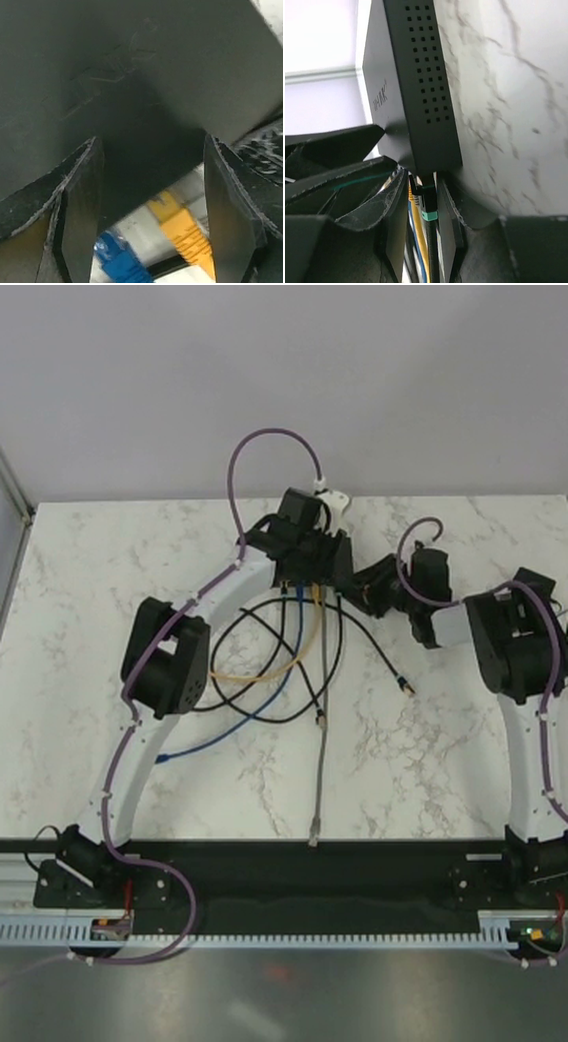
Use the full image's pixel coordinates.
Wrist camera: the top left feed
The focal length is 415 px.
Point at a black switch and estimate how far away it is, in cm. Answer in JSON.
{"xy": [77, 53], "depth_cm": 15.2}
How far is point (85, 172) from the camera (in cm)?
11.1
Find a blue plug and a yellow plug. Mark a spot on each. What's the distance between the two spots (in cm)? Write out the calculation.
Blue plug: at (119, 258), depth: about 16.8 cm
Yellow plug: at (182, 233), depth: about 16.7 cm
Gap in the image plane: about 2.8 cm
Depth gap = 16.8 - 16.7 = 0.1 cm
Distance = sqrt(gap in the image plane^2 + depth gap^2) = sqrt(2.8^2 + 0.1^2) = 2.8 cm
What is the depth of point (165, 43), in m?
0.153
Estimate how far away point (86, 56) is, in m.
0.152
